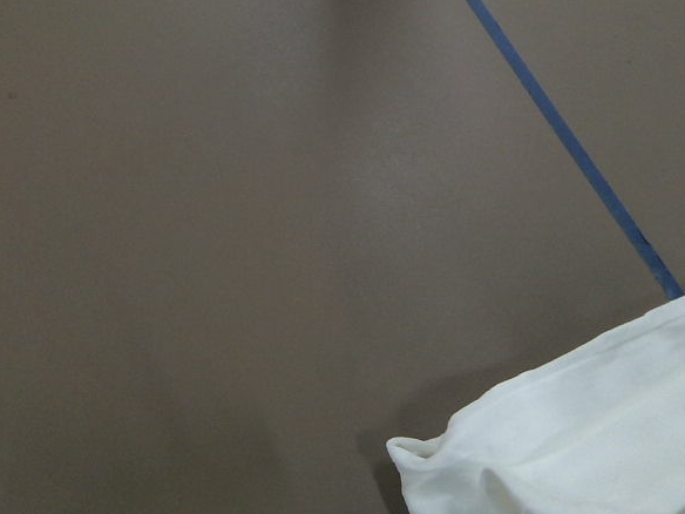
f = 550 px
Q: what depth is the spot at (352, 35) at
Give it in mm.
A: About 327 millimetres.
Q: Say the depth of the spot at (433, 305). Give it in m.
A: About 0.270 metres.
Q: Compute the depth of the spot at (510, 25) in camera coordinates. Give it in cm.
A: About 34.5 centimetres.
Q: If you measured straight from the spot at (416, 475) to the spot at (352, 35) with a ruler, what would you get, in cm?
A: About 24.6 centimetres.
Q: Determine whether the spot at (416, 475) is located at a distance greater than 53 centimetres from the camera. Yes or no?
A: No.
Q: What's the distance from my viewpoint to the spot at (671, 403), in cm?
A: About 26.4 centimetres.
